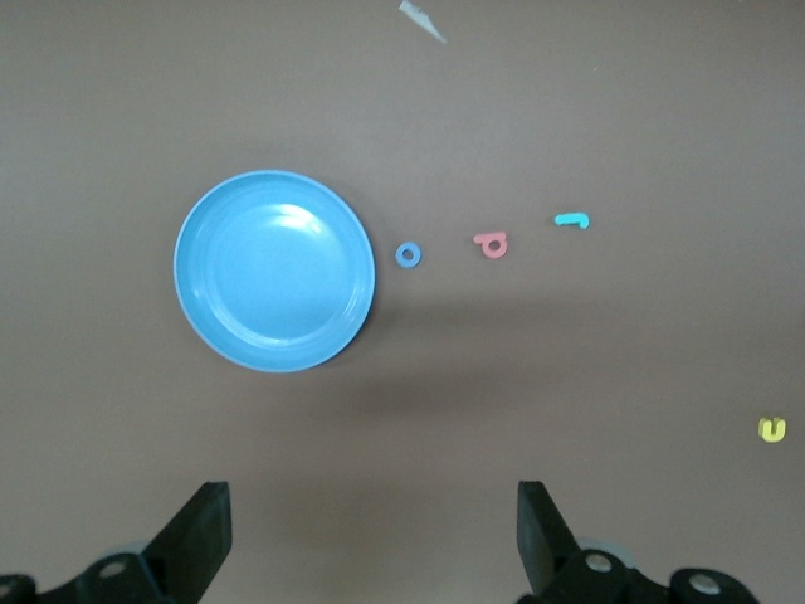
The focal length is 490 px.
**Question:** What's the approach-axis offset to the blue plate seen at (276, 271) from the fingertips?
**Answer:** 33.7 cm

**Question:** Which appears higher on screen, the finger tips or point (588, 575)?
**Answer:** The finger tips

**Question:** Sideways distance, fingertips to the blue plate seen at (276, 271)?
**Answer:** Left 12.2 cm

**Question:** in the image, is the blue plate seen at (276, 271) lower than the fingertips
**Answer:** No

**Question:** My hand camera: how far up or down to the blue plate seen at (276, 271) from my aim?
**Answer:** Up 7.0 cm

